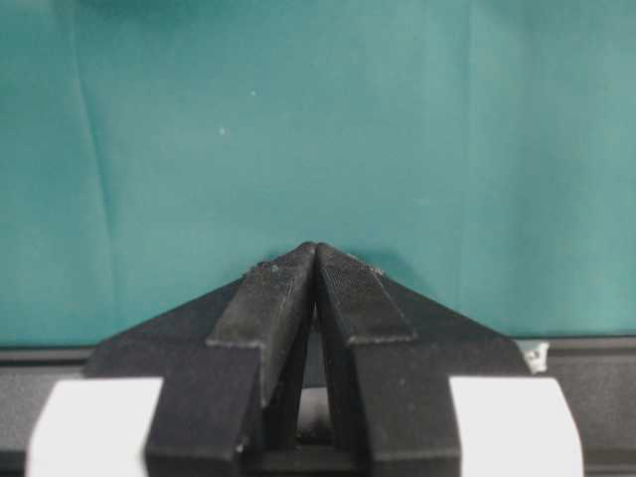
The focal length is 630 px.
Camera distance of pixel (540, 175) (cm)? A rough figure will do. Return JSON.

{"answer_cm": 41}

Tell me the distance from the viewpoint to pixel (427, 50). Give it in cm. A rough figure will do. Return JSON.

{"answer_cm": 38}

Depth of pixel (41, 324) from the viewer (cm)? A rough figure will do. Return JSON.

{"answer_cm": 44}

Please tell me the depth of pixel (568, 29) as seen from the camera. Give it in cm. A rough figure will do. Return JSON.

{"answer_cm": 38}

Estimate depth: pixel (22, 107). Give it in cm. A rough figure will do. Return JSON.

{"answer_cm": 40}

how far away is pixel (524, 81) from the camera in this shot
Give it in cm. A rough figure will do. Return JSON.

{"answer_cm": 39}

